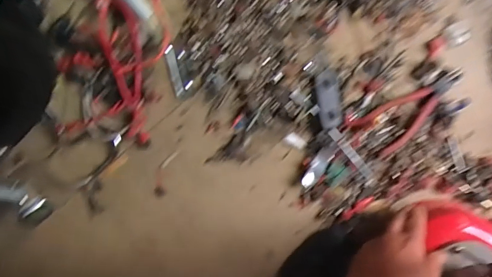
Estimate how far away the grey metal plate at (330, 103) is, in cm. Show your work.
Endpoints: (324, 70), (333, 128)
Real span ≈ 8.1 cm
Apparent span = √((333 - 324)² + (128 - 70)²) = 59 px
Focal length ≈ 340 px
Depth = focal length × real span / apparent span = 340 × 8.1 / 59 = 46.7 cm
